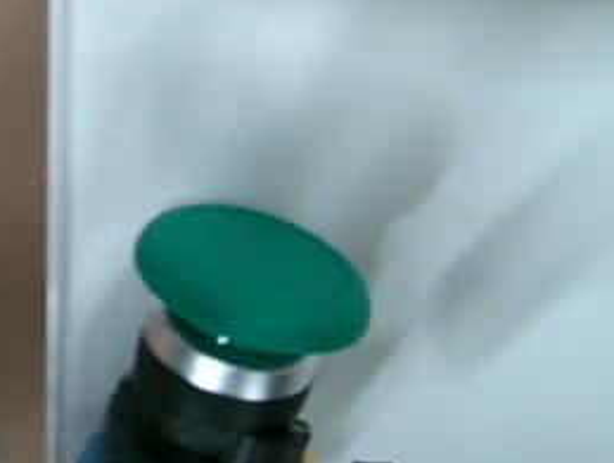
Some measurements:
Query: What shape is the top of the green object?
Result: Round, like a mushroom cap
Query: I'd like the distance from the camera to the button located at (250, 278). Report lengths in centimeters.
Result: 15.0 cm
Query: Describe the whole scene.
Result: A green mushroom-head push button with a silver collar and a black body stands out against a pale, whitish surface. Soft grey shadows stretch across the surface, and a brown strip runs along the left edge. Small bits of blue and yellow show near the bottom.
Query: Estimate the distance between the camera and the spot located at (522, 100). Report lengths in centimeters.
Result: 15.6 cm
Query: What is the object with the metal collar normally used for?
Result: Being pressed to operate a machine or circuit
